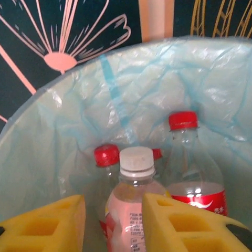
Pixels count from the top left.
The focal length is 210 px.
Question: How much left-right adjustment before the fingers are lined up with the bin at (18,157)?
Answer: 7.4 centimetres to the left

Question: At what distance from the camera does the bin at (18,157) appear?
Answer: 16.8 centimetres

